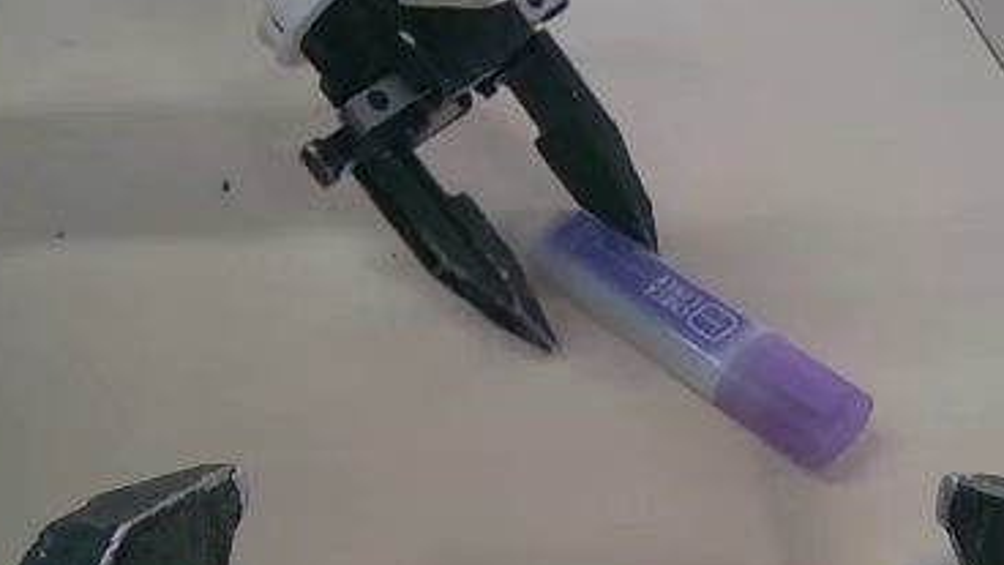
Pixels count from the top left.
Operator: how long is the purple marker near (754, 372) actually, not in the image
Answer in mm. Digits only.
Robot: 105
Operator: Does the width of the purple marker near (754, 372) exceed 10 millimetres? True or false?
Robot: True.
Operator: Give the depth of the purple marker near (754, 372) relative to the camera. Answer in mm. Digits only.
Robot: 286
